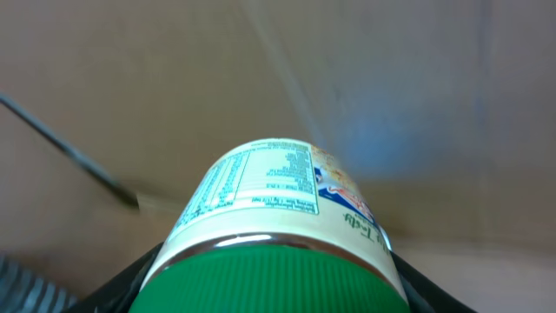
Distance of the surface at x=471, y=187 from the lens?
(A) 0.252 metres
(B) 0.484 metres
A
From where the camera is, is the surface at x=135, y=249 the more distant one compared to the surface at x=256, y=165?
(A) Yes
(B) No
A
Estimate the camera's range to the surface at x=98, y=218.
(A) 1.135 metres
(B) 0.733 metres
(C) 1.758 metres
B
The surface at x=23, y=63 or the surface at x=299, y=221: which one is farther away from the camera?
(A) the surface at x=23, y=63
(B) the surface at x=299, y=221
A
